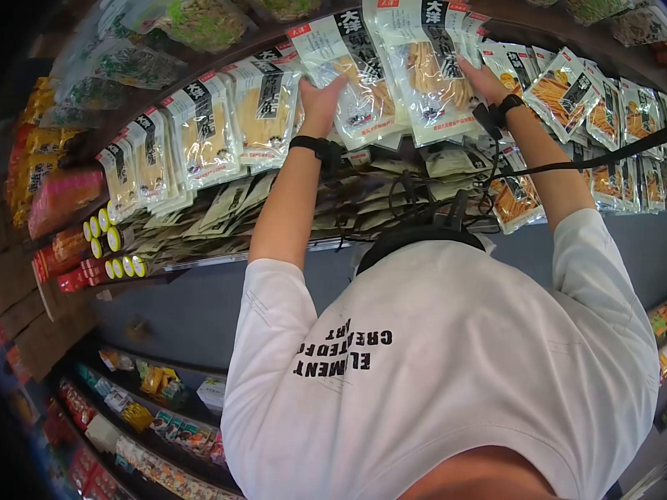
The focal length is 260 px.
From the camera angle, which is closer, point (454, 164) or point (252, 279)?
point (252, 279)

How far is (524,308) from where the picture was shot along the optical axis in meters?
0.187

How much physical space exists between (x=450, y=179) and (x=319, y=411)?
19.54 inches

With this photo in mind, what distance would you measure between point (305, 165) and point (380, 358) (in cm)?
28.3

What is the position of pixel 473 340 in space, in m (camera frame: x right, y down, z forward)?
(0.120, 0.079, 0.188)

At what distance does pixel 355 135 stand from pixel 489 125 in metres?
0.242

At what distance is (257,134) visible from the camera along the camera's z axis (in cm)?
53.1

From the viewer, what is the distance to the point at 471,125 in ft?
1.315

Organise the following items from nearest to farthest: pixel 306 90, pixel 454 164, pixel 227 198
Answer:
pixel 306 90
pixel 454 164
pixel 227 198

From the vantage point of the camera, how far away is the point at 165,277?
0.949 meters

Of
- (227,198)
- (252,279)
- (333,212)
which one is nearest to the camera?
(252,279)

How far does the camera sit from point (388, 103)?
41.8 cm

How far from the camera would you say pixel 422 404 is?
5.91 inches

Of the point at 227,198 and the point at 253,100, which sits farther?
the point at 227,198

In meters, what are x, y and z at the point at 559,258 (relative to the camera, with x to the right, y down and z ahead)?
(0.263, 0.008, 0.214)

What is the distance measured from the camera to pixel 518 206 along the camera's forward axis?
1.807ft

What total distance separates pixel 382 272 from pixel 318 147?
222 mm

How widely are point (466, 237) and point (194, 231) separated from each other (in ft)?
2.159

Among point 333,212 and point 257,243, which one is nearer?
point 257,243

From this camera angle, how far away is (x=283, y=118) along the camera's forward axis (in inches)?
19.64

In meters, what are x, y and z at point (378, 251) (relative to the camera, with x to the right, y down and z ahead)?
(0.072, 0.003, 0.404)

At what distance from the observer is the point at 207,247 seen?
688 mm

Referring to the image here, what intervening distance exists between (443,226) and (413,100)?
0.226 metres
